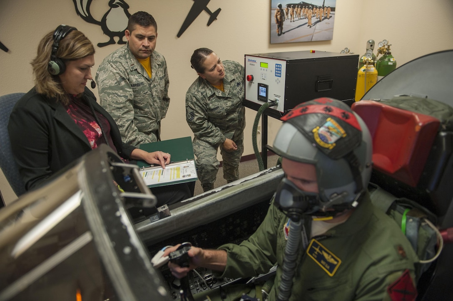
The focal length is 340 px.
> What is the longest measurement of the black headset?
About 0.19 metres.
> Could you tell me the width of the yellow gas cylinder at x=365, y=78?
About 0.12 metres.
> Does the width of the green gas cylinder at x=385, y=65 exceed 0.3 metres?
No.
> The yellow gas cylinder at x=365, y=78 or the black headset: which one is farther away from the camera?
The yellow gas cylinder.
